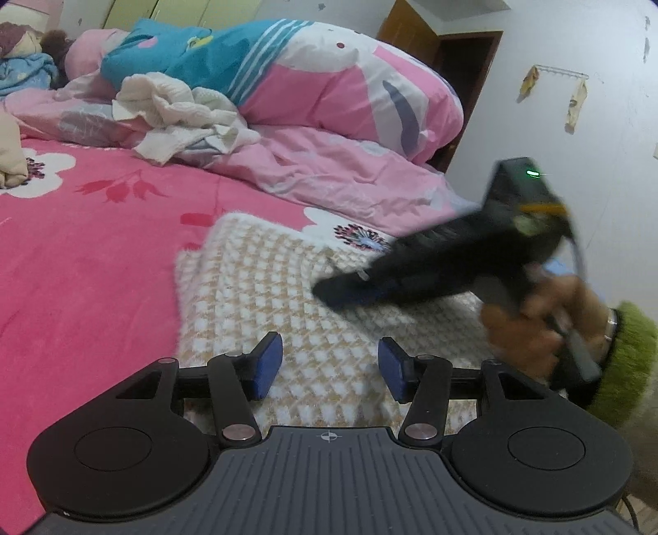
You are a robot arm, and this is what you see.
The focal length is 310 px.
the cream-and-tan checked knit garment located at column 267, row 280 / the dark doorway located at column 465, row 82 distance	2536 mm
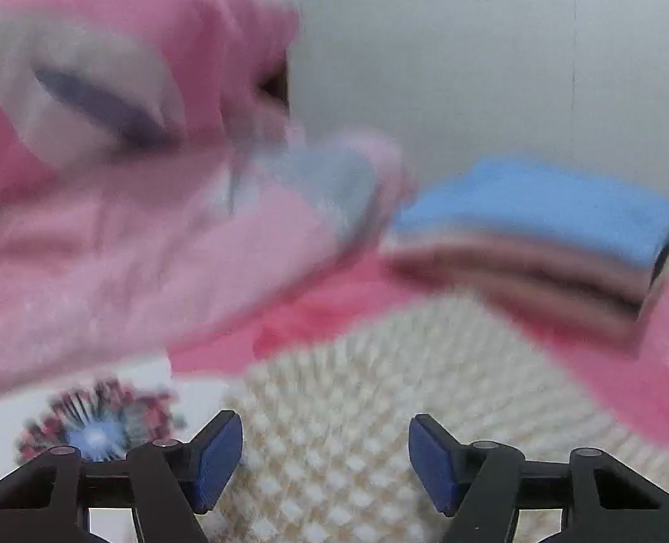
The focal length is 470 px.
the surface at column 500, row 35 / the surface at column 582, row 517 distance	1492 mm
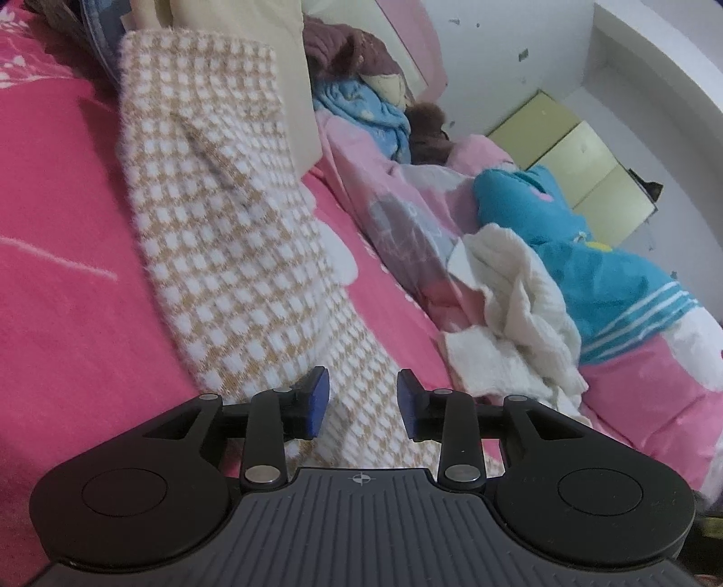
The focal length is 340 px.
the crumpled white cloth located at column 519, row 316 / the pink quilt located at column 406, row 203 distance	200 mm
